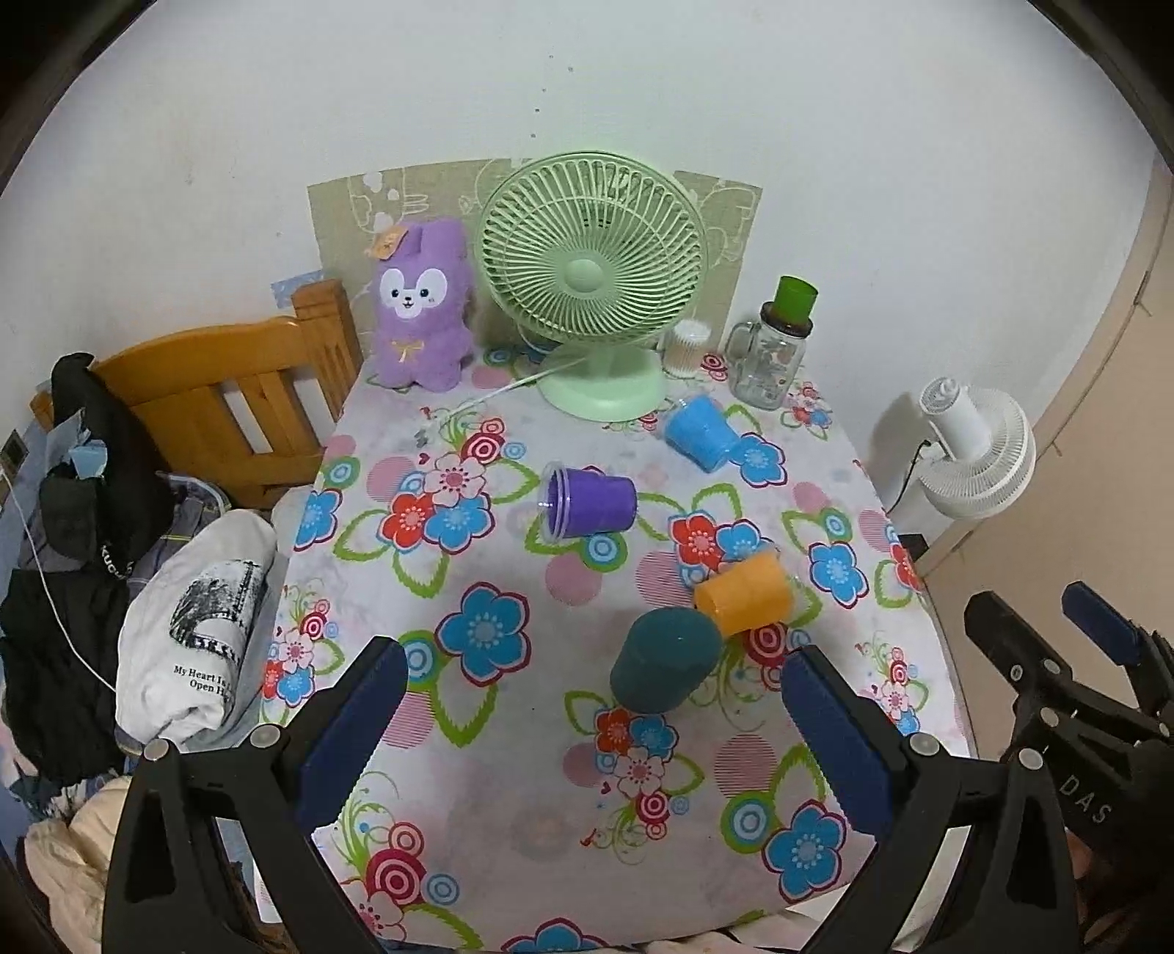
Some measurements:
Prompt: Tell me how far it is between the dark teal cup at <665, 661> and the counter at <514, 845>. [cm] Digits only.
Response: 19.3

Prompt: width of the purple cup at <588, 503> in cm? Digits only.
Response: 6.3

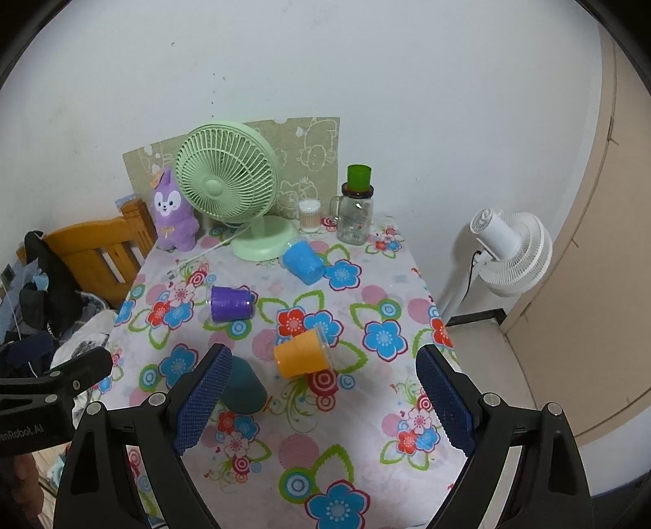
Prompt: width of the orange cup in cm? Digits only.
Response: 7.8

